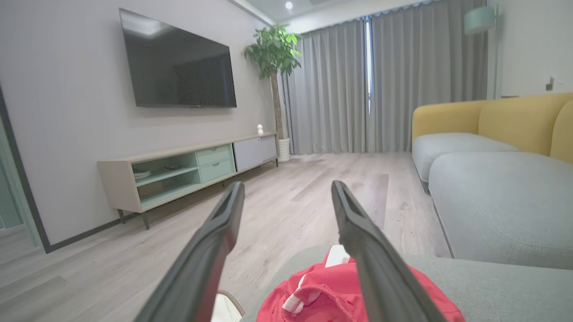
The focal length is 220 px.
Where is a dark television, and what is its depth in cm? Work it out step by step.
Pixel: (179, 67)
Opposite edges: (178, 28), (178, 106)
Size in pixels = 106 − 28 = 78 px
Actual size ≈ 73.4 cm
Distance = focal length × actual size / size in pixels = 220 × 73.4 / 78 = 207.0 cm
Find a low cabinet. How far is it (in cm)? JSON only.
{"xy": [179, 170], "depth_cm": 183.0}
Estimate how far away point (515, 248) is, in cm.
48.0
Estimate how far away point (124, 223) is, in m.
1.669
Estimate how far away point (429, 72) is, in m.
3.002
